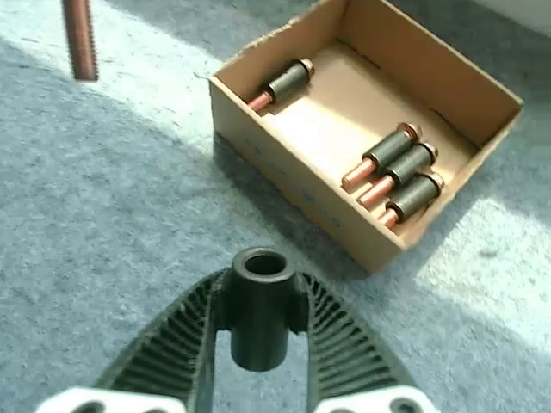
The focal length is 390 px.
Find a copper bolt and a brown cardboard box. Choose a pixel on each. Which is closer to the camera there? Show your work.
Copper bolt: at (83, 53), depth ≈ 13.7 cm
Brown cardboard box: at (385, 72), depth ≈ 32.0 cm
Comparison: 13.7 < 32.0
Closer to the camera: copper bolt
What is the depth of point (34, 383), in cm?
20.2
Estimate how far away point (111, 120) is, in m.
0.28
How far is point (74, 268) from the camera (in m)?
0.23
